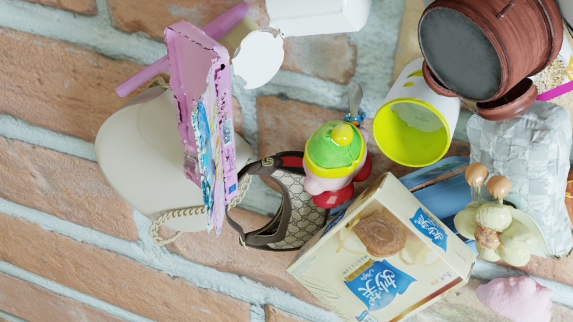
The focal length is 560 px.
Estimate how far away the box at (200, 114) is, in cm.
62.8
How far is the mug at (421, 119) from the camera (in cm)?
61.5
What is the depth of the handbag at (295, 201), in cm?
77.4
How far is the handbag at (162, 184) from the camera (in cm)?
80.9
